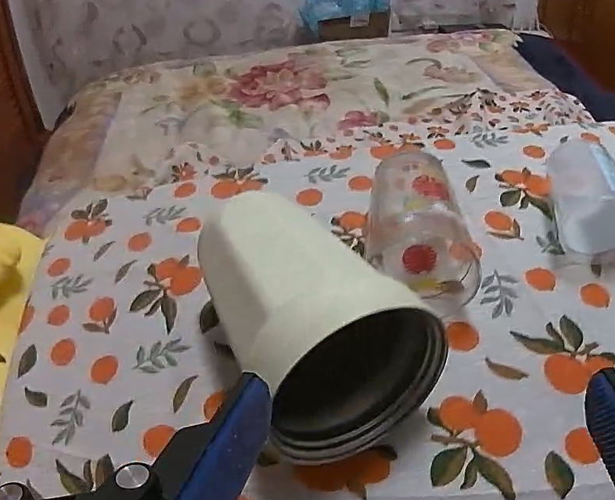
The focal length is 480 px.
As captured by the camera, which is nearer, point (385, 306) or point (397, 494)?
point (385, 306)

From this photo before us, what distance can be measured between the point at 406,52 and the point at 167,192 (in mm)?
1115

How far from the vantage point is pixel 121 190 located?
0.86 metres

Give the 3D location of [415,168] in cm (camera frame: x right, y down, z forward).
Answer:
(6.6, -5.1, 29.0)

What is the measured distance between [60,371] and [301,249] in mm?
190

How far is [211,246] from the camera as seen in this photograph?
25.3 cm

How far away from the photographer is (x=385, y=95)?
1.08m

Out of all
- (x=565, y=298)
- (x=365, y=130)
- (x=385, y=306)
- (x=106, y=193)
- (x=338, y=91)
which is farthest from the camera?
(x=338, y=91)

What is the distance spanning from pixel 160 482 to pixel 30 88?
4.590 feet

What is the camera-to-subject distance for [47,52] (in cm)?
183.3

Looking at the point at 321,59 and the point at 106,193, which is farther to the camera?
the point at 321,59

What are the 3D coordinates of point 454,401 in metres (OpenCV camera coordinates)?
(0.073, 0.079, 0.231)

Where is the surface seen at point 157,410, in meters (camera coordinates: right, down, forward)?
(-0.088, 0.087, 0.252)

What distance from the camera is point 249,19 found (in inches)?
75.59

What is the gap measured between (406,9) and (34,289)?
2.03 m

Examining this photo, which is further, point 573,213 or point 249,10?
point 249,10

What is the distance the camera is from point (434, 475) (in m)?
0.20

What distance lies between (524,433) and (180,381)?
18.9 centimetres

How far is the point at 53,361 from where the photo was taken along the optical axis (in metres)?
0.29

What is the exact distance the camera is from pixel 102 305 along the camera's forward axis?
31.6cm

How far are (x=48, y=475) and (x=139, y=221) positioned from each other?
214 mm

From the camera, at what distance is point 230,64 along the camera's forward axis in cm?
132.9

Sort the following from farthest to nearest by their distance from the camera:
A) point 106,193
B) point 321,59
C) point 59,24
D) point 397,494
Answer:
point 59,24 > point 321,59 > point 106,193 > point 397,494
